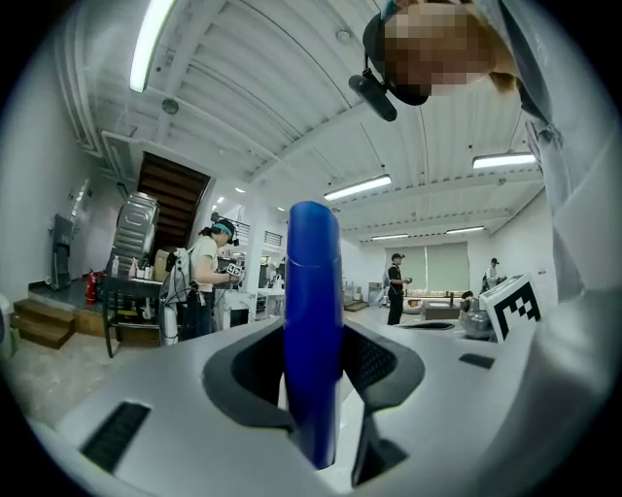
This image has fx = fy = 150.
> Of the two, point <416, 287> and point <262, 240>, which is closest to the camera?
Point <262, 240>
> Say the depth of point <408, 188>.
2.39 m
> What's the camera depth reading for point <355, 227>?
4.62 m
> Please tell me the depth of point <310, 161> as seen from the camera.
2.09 m
